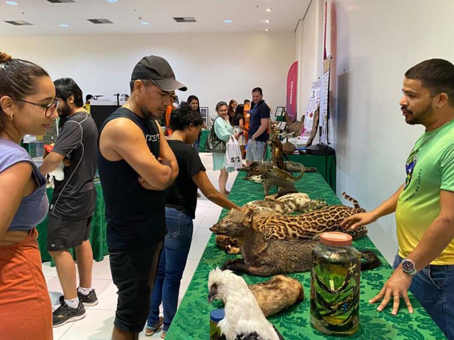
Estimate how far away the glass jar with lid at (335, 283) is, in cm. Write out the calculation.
Endpoints: (335, 231), (335, 334)
Real size ≈ 30.3 cm
Size in the image = 334 - 231 = 103 px
Focal length ≈ 370 px
Distance = focal length × real size / size in the image = 370 × 30.3 / 103 = 108.8 cm
